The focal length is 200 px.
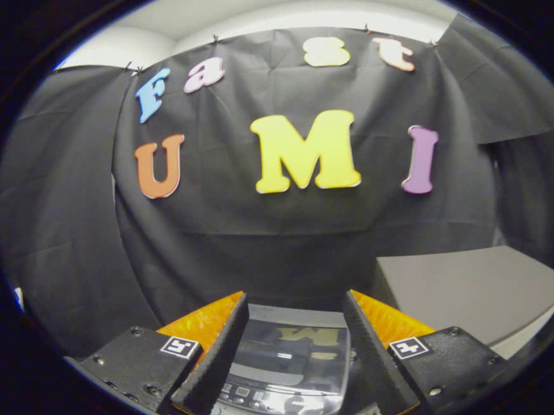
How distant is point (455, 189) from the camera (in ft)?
1.818

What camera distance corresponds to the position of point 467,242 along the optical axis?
1.811ft

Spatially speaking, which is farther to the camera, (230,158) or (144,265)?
(144,265)

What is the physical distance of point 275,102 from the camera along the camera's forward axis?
2.212 ft

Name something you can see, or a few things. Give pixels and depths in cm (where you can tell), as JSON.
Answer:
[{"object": "black cloth wall", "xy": [79, 238]}, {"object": "plain grey box", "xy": [459, 289], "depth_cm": 17.9}, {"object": "washing machine", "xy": [294, 390]}]

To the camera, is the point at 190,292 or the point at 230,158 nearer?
the point at 230,158

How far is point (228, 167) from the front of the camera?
2.472 ft

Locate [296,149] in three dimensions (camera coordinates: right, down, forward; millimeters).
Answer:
(64, -229, 679)

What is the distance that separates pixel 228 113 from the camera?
2.363 ft

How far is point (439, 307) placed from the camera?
0.165 metres

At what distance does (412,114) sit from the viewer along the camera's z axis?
56.2 centimetres

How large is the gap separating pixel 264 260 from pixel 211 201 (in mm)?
342

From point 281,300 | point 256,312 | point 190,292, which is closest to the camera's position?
point 256,312

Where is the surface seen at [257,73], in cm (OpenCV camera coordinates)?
(-10.4, -64.5, 67.3)

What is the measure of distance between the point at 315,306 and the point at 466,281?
733mm

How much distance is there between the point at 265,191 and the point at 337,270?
44.9 cm

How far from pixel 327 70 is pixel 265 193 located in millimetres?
625

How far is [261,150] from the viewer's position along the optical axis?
709mm
